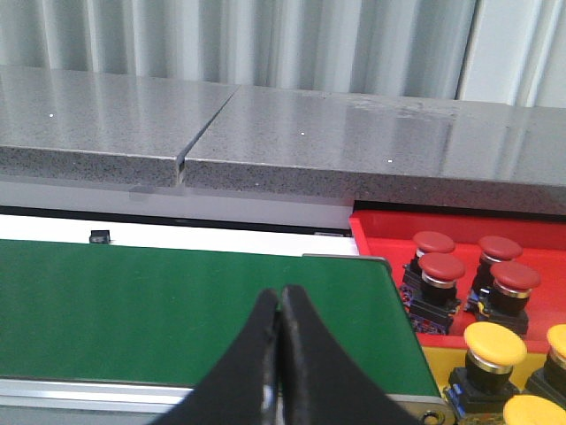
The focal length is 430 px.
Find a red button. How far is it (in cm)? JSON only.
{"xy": [440, 266], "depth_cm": 36.8}
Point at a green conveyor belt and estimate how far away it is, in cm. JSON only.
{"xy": [91, 312], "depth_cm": 30.0}
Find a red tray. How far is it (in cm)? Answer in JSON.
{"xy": [384, 234], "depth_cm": 57.1}
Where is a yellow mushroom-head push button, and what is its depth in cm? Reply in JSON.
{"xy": [525, 409], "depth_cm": 23.8}
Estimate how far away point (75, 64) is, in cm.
114.1
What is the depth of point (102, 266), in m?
0.351
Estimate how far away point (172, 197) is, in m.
0.564
